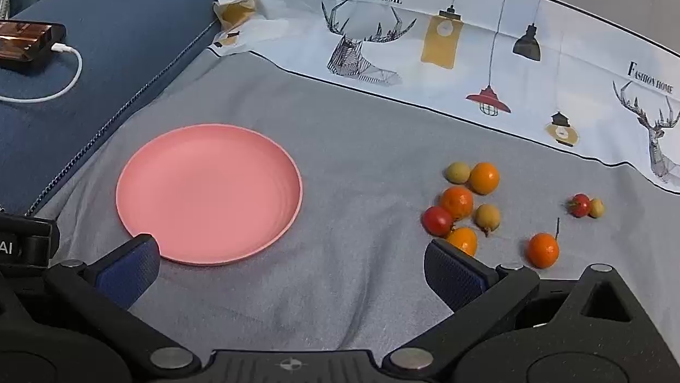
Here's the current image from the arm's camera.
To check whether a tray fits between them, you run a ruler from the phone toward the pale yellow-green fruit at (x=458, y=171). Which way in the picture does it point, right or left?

Right.

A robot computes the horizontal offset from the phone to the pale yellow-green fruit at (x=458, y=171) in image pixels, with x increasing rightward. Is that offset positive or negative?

Positive.

